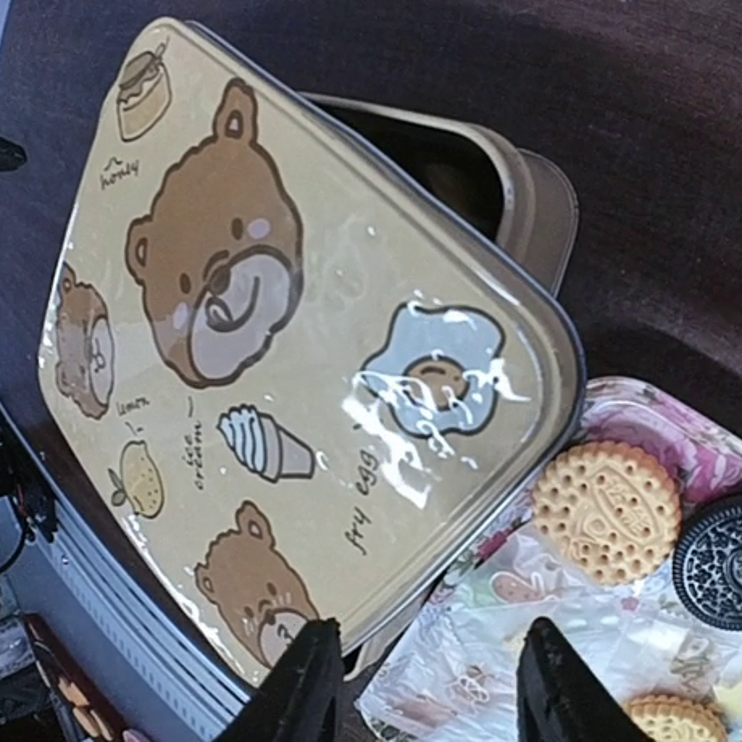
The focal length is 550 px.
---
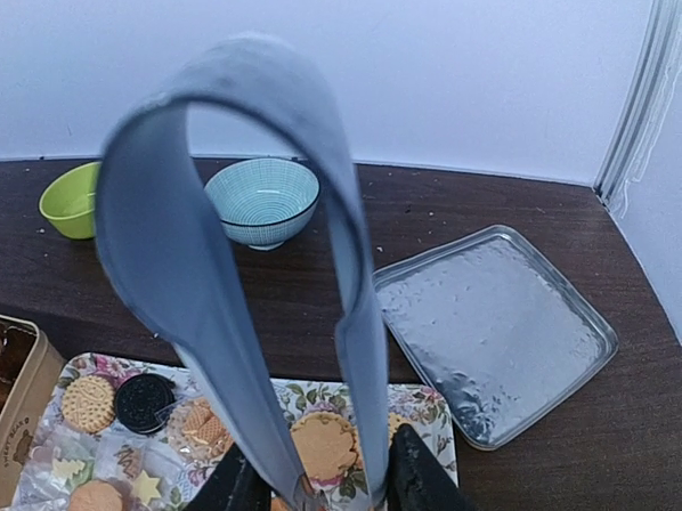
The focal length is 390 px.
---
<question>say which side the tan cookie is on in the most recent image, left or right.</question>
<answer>left</answer>
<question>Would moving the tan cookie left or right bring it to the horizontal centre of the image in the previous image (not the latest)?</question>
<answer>left</answer>
